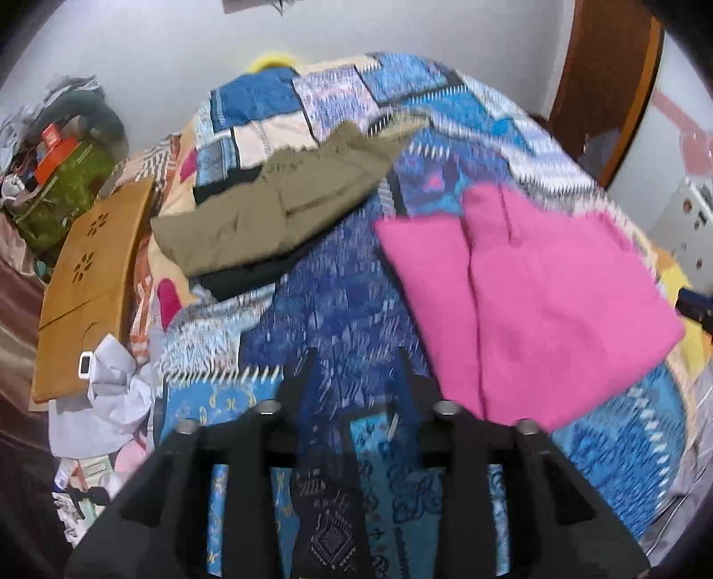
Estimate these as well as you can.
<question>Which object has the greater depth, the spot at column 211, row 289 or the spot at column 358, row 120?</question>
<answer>Between the spot at column 211, row 289 and the spot at column 358, row 120, the more distant from the lens is the spot at column 358, row 120.</answer>
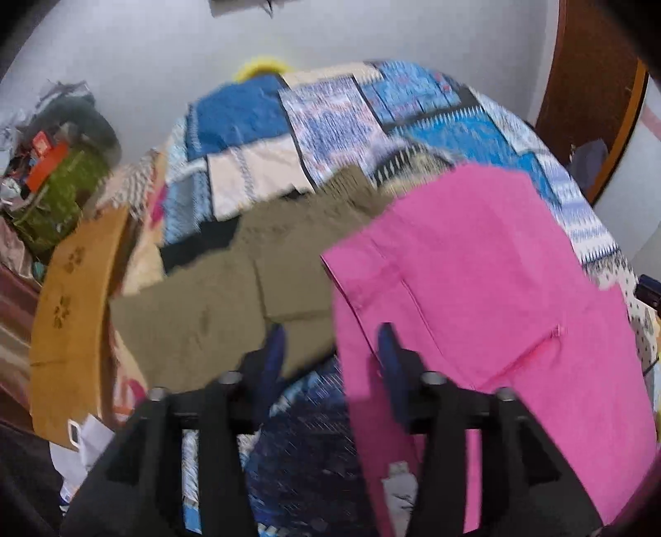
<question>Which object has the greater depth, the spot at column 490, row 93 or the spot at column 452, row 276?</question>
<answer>Between the spot at column 490, row 93 and the spot at column 452, row 276, the more distant from the lens is the spot at column 490, row 93.</answer>
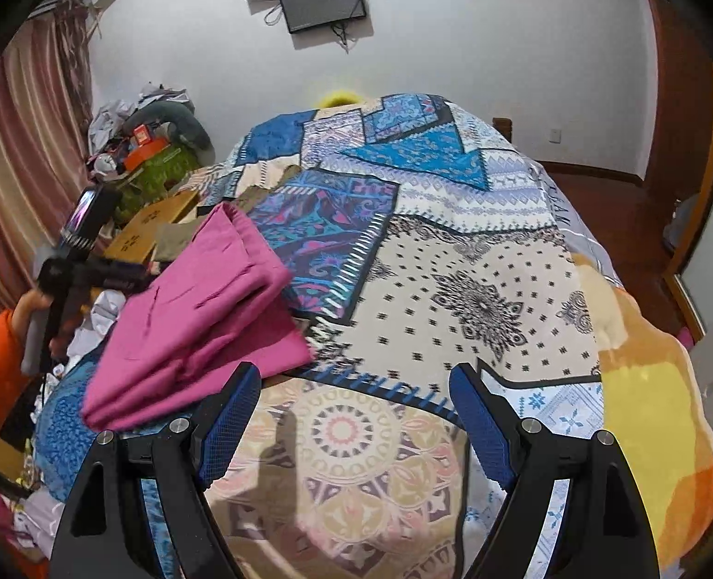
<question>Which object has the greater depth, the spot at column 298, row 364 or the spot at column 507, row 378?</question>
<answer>Between the spot at column 298, row 364 and the spot at column 507, row 378, the more distant from the lens is the spot at column 507, row 378.</answer>
